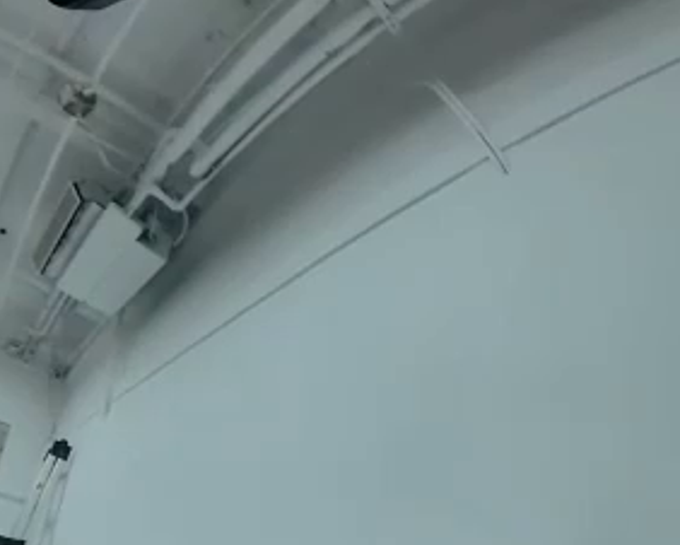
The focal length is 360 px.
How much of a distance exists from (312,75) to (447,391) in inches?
56.63

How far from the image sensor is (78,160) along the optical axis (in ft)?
7.047

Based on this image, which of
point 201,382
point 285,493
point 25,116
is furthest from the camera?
point 25,116

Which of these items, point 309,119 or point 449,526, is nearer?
point 449,526

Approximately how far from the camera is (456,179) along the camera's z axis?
4.124ft

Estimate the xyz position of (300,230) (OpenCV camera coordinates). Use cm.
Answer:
(-17.1, -18.9, 166.5)

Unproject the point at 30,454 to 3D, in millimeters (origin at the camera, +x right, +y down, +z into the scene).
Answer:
(-3307, 1826, 2618)

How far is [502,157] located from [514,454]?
869mm

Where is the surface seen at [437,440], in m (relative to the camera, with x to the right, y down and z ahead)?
(0.247, 0.376, 0.817)

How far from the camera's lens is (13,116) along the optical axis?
1896 millimetres

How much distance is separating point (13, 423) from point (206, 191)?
328.9 cm

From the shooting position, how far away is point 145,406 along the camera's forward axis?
1756 mm

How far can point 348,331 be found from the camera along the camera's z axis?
3.865 ft

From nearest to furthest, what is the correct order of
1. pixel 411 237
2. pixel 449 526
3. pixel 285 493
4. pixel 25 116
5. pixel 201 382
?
pixel 449 526 → pixel 285 493 → pixel 411 237 → pixel 201 382 → pixel 25 116

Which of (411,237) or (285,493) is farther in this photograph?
(411,237)

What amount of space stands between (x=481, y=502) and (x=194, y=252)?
2.220 m

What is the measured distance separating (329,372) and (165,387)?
1.117 metres

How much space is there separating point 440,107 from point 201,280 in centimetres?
149.6

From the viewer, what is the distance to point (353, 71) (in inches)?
85.29

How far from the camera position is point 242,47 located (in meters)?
2.103

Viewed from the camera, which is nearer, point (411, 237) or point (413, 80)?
point (411, 237)

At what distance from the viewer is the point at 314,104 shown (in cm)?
226.8

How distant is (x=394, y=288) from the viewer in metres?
1.168
